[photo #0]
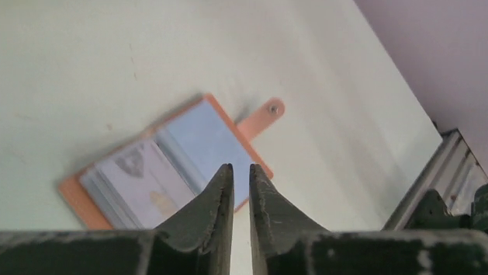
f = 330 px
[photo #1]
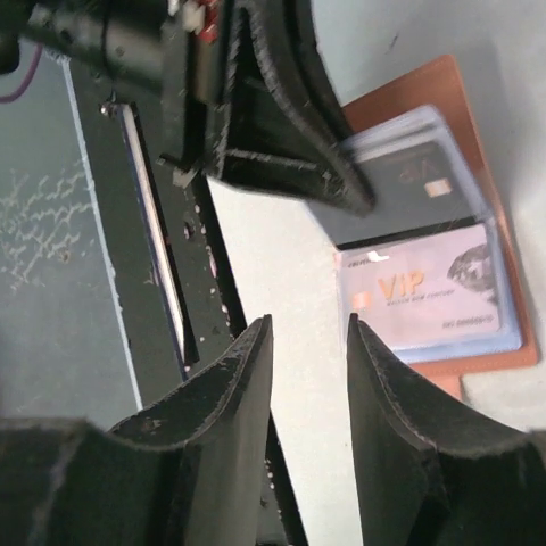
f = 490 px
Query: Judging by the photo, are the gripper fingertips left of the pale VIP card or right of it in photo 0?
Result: right
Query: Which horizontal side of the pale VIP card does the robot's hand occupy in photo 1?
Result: left
